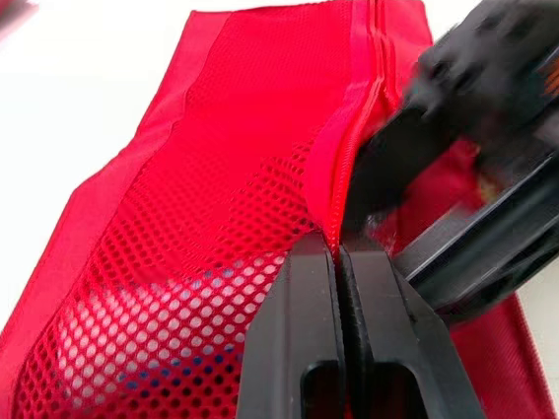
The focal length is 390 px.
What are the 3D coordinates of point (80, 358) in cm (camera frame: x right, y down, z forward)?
(-5.4, 4.1, 10.7)

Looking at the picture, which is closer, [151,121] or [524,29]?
[524,29]

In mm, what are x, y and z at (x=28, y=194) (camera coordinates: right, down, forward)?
(-120, -7, 188)

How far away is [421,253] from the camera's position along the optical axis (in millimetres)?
93

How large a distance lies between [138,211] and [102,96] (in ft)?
0.43

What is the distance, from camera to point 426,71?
115 mm

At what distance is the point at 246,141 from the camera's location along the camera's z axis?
0.16 meters

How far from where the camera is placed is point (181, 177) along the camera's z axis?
157mm

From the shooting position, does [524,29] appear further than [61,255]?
No

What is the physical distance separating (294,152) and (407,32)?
0.14 metres

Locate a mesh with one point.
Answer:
[224, 215]

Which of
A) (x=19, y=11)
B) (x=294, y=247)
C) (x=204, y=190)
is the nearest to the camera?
(x=294, y=247)

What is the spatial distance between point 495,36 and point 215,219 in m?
0.10

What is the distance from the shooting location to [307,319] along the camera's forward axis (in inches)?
2.45

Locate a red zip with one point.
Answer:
(355,96)

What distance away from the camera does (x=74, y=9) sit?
1.168 ft

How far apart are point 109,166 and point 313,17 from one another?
0.535 feet

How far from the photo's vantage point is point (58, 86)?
0.854 ft

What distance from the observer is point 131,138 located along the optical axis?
0.686ft
